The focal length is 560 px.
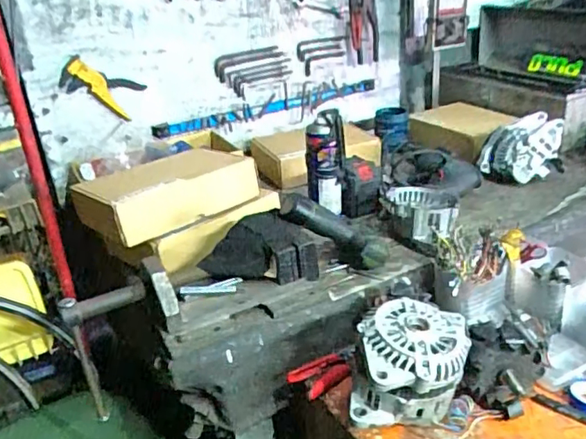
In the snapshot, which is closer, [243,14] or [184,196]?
[184,196]

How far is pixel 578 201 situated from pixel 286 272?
0.675 m

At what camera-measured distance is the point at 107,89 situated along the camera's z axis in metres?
1.277

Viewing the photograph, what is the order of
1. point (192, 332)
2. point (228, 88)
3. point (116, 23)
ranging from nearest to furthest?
point (192, 332), point (116, 23), point (228, 88)

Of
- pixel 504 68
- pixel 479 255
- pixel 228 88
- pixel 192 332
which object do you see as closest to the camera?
pixel 192 332

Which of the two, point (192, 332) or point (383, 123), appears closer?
point (192, 332)

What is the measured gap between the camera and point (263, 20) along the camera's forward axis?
1369mm

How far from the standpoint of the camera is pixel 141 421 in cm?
103.3

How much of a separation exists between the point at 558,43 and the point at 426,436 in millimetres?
1280

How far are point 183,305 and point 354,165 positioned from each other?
1.529 feet

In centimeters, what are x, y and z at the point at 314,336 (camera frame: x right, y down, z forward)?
(3.4, 18.3, 86.7)

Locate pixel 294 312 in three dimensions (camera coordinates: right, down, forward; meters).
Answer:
(0.003, 0.144, 0.857)

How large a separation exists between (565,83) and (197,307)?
1289mm

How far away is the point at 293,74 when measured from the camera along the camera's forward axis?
1489 mm

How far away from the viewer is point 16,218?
3.340ft

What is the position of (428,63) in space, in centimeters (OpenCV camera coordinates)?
(44.5, -51.4, 180.4)

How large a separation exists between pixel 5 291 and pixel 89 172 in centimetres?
30.3

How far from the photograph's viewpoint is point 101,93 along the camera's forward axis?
127.2 cm

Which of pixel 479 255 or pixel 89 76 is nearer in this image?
pixel 479 255

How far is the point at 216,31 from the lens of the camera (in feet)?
4.303

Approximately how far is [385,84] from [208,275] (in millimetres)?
1032

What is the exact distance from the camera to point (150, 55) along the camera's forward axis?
1.293m

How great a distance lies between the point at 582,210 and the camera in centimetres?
112.2
